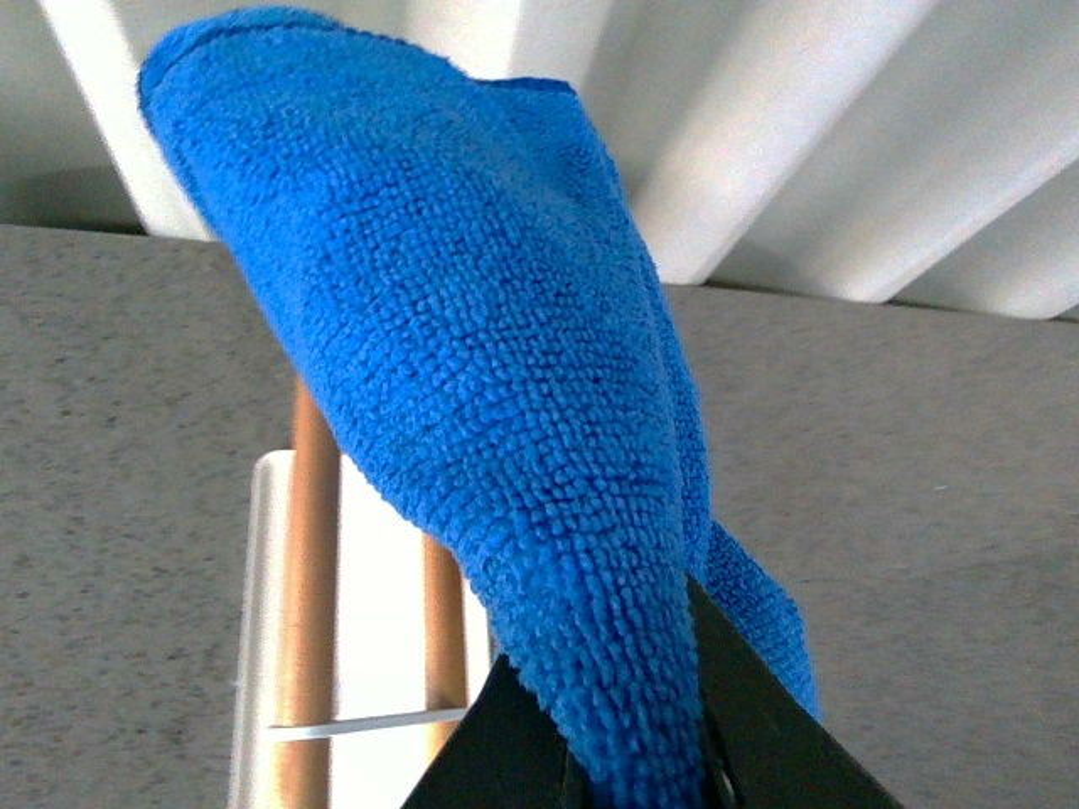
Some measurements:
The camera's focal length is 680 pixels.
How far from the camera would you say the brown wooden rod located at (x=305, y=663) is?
0.162 meters

